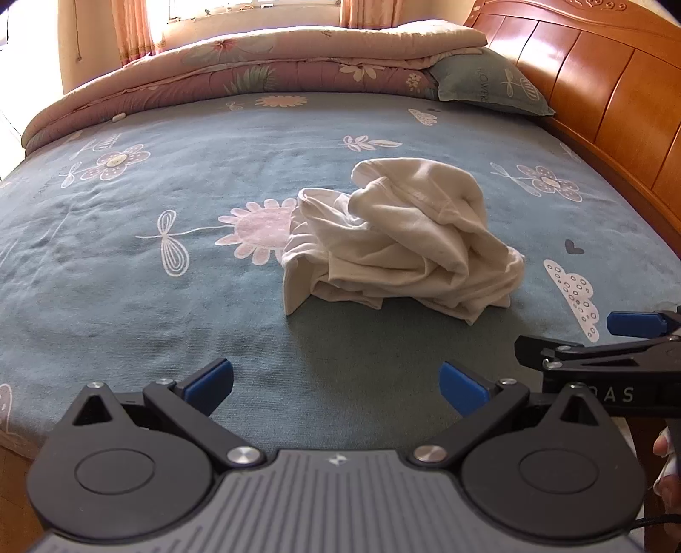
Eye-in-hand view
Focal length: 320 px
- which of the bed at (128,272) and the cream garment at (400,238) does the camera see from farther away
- The bed
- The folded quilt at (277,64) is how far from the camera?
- 82.0 cm
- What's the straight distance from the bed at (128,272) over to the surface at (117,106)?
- 93.4 cm
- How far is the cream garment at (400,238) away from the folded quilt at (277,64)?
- 91.8 cm
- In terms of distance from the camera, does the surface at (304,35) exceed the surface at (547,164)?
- Yes
